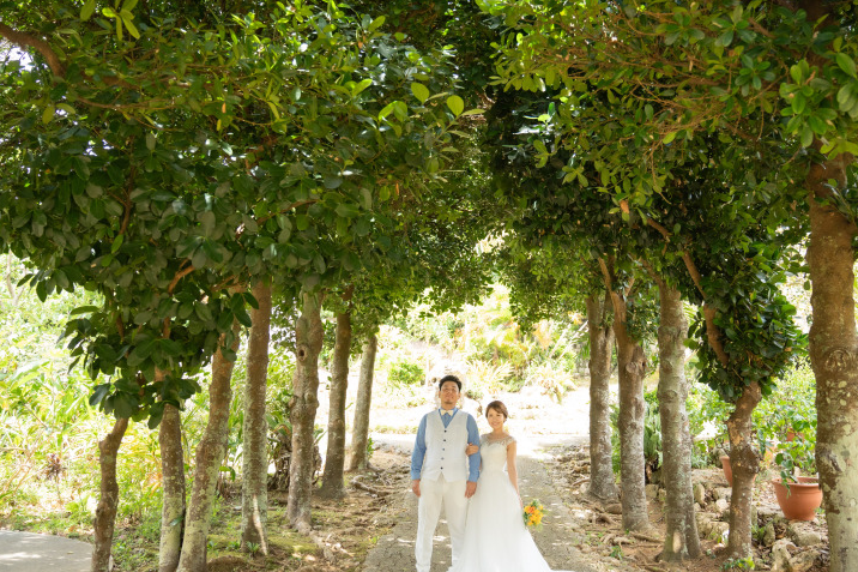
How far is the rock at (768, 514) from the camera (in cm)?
785.5
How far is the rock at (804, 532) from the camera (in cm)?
670.9
